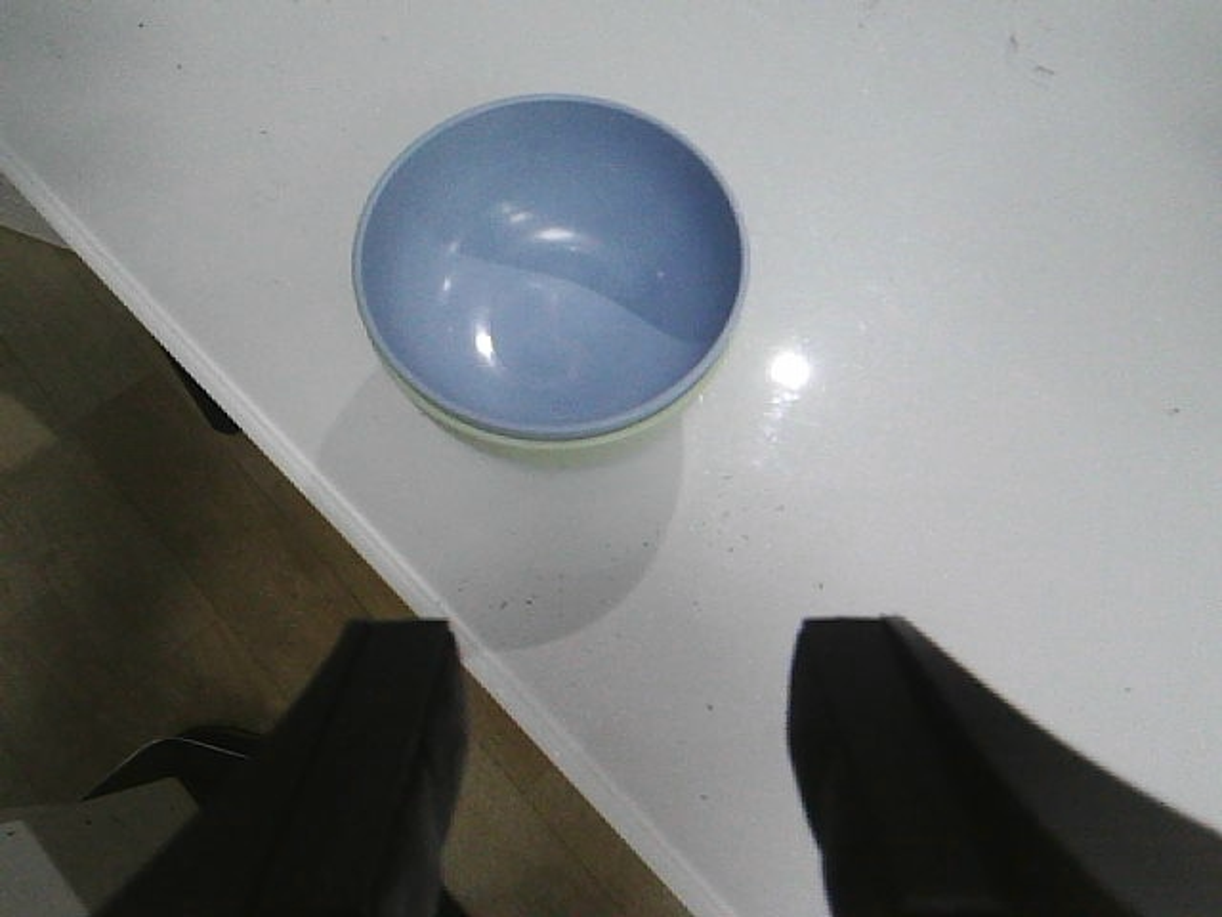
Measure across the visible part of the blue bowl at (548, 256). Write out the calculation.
True span ~ 13.1 cm
Edges: (354, 268), (743, 268)
Span in the image = 743 - 354 = 389 px
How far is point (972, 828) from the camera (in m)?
0.080
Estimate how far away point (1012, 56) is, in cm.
47.7
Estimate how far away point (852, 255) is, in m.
0.415
